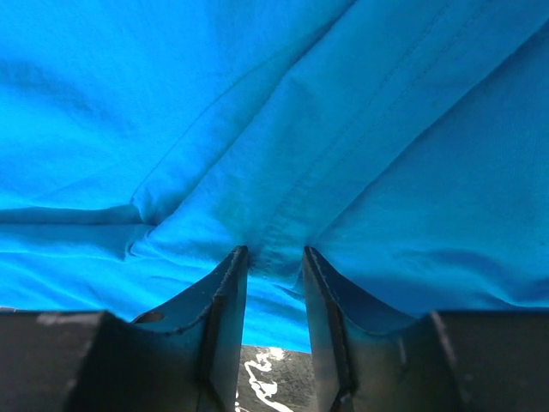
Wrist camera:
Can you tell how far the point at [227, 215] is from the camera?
14.7 cm
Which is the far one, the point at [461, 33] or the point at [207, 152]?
the point at [207, 152]
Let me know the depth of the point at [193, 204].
15.0 cm
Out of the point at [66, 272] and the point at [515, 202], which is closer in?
the point at [515, 202]
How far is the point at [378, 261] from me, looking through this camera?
14.3 cm
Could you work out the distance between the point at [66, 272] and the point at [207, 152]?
15.3 cm
